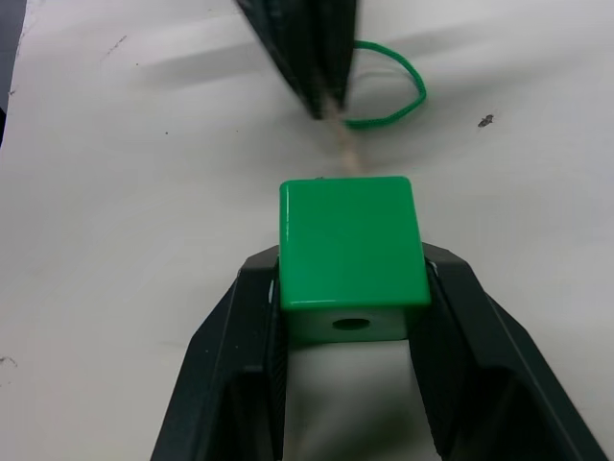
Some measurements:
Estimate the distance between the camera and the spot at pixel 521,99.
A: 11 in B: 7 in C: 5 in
C
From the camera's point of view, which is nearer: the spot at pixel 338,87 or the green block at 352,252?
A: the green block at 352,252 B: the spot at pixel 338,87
A
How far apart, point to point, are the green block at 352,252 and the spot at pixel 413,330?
1 in
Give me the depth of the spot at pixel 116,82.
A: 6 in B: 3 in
A
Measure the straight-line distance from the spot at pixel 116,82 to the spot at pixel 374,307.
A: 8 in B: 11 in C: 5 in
C
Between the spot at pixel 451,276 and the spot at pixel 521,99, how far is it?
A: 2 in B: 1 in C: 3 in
C
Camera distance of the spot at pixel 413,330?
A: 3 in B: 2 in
A
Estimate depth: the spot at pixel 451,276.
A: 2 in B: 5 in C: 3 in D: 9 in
C
